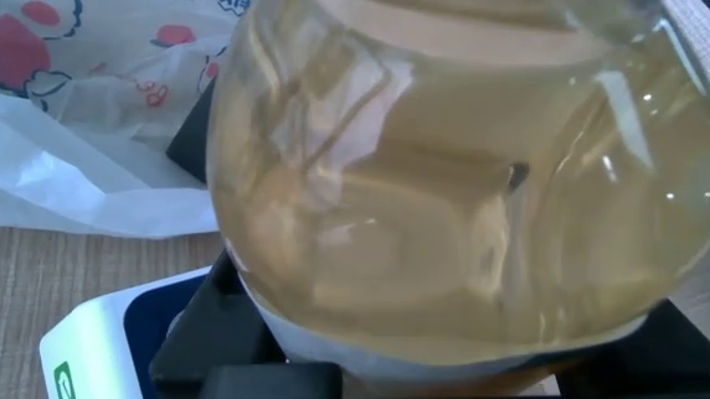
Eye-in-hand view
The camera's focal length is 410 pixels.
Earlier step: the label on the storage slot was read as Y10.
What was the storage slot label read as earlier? Y10
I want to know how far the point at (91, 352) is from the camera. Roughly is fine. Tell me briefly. About 15 cm.
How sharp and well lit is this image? It is fairly soft and slightly blurry, with bright reflections on the shiny surfaces.
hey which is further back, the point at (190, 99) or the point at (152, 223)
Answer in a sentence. The point at (190, 99) is more distant.
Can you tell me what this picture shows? A clear, rounded container with a pale amber look is held close to the camera by black gripper parts, above a wood-grain surface with a printed plastic bag and a white and dark blue object on it.
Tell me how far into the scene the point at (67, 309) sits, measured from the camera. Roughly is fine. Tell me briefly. Around 19 cm.
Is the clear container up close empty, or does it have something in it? It looks like it holds a pale yellowish liquid.
